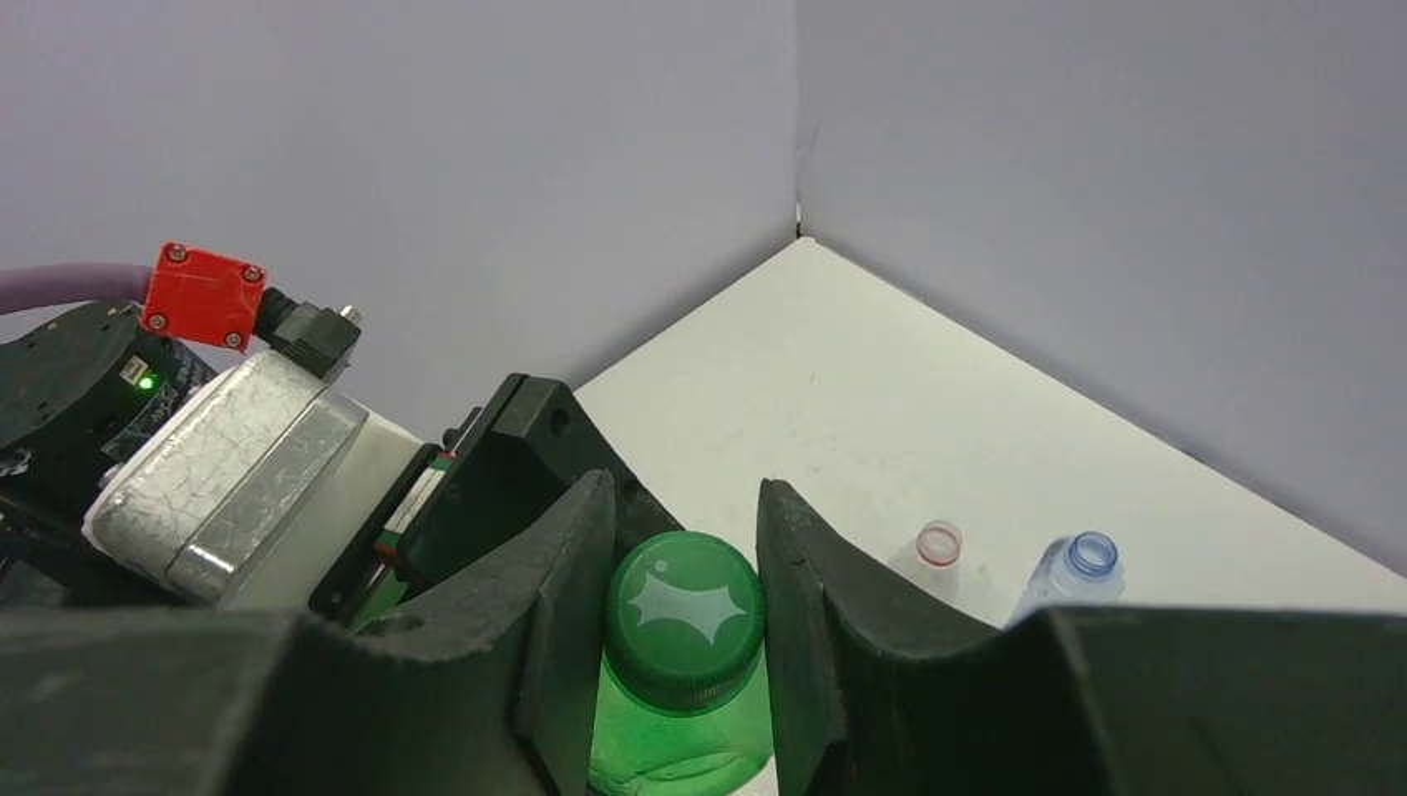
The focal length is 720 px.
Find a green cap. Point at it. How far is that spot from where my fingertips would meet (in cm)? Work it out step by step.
Where the fingertips would meet: pixel (683, 485), depth ≈ 14.9 cm
Green cap: pixel (686, 587), depth ≈ 13.3 cm
Forward = object depth − fingertip depth = 13.3 − 14.9 = -1.6 cm
Right of the fingertips ≈ 0.1 cm
Down from the fingertips ≈ 1.7 cm
Straight-line distance = √(forward² + right² + down²) = √((-1.6)² + 0.1² + 1.7²) = 2.3 cm
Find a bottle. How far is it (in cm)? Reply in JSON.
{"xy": [1077, 576], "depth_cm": 50.9}
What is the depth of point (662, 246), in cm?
86.4
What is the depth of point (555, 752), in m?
0.086
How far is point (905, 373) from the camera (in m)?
0.852
